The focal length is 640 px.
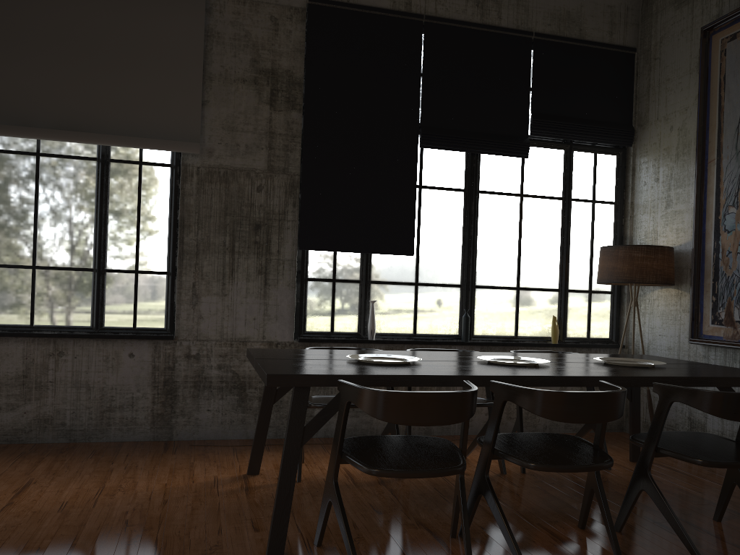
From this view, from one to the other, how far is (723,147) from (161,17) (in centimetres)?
541

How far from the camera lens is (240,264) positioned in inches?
246

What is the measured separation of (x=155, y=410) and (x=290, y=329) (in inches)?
58.6

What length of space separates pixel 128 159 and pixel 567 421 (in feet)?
15.5

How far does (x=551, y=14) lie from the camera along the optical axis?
278 inches

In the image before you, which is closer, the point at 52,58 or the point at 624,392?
the point at 624,392

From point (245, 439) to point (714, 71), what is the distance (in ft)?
18.9

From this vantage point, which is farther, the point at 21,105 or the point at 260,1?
the point at 260,1

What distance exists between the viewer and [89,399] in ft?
19.4

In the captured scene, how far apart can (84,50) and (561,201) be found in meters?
5.10

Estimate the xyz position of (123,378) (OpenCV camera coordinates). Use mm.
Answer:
(-2301, 750, 5991)

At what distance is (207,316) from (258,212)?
112 cm

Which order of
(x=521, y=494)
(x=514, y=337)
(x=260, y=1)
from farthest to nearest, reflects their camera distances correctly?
(x=514, y=337), (x=260, y=1), (x=521, y=494)

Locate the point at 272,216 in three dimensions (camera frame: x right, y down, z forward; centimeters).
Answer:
(-97, -81, 632)

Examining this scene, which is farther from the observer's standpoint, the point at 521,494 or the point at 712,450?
the point at 521,494

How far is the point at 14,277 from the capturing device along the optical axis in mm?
5837

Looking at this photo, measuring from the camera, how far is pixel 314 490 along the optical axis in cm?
474

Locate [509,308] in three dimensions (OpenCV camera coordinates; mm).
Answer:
(1550, 119, 7098)

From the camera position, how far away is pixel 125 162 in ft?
19.9

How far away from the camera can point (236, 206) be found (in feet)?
20.4

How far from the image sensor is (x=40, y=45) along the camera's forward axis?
5.74 metres

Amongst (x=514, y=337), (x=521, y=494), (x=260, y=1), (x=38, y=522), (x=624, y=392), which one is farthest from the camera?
(x=514, y=337)

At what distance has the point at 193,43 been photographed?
6.07 metres
